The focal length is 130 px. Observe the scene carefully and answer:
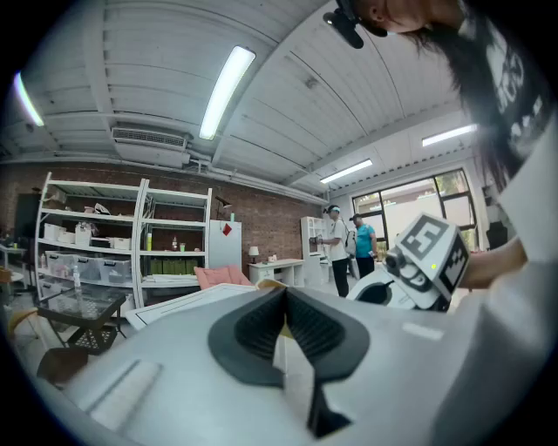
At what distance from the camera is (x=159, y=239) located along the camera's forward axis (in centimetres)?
185.5

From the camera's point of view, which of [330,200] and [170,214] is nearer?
[170,214]

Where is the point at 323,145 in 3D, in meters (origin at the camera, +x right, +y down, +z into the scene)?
(0.861, -1.527, 2.331)

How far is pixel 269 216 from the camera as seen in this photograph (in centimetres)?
350.2

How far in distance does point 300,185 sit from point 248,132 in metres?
2.42

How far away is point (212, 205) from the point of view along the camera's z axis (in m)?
2.60

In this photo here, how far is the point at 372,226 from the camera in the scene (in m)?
3.77

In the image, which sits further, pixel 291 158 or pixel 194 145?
pixel 291 158

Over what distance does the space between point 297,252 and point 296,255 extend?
11.3 cm

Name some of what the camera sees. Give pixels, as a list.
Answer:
- table (187, 306)

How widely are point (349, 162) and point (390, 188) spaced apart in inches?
74.79

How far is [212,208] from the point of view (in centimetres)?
259.8

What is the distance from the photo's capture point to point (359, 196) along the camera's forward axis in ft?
13.54

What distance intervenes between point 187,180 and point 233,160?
1.06 m

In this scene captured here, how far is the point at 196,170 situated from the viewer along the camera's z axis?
7.655ft

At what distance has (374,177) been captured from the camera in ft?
11.35

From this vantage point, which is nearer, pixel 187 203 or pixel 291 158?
pixel 187 203

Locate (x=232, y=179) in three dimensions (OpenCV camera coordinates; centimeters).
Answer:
(-104.0, -92.2, 267.1)
